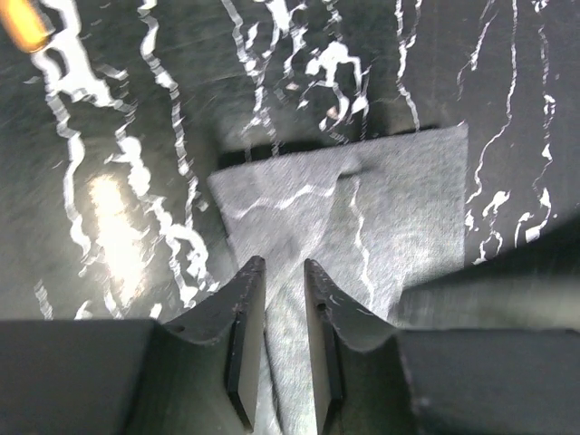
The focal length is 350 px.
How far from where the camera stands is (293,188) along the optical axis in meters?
0.179

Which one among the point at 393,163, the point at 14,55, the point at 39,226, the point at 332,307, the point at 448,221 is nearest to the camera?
the point at 332,307

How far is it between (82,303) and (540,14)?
1.050ft

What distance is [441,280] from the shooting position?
0.482 ft

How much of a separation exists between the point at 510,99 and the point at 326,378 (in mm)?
233

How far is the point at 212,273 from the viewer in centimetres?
20.6

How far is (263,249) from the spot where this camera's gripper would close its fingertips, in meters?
0.038

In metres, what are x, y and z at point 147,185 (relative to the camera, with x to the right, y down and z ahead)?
(-0.076, -0.019, 0.185)

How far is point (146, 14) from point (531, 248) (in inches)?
7.62

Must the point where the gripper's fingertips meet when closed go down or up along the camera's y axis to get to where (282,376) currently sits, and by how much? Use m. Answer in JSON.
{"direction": "down", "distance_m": 0.076}

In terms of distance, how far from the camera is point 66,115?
167 mm

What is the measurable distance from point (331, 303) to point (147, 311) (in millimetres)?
146

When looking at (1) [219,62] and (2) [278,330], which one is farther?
(2) [278,330]

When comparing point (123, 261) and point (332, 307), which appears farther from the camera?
point (123, 261)

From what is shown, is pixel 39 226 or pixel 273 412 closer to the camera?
pixel 39 226

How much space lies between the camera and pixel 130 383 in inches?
1.31

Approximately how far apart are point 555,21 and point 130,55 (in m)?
0.253

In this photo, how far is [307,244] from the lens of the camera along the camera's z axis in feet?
0.623

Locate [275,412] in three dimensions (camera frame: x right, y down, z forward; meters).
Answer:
(-0.011, 0.130, 0.238)

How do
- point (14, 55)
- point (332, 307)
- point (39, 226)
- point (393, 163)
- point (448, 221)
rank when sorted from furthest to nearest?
point (448, 221) → point (393, 163) → point (39, 226) → point (14, 55) → point (332, 307)

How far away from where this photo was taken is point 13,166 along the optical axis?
0.548 feet

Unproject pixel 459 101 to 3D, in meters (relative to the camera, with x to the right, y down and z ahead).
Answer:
(0.104, -0.074, 0.217)

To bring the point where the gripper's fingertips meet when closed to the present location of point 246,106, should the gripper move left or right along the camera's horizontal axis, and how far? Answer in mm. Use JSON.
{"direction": "left", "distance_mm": 22}

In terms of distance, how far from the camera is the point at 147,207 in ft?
0.615

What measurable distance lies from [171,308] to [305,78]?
15.1 cm

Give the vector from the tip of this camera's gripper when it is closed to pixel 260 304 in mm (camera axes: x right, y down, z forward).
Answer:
(-9, 9, -28)

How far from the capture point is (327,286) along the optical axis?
0.108 metres
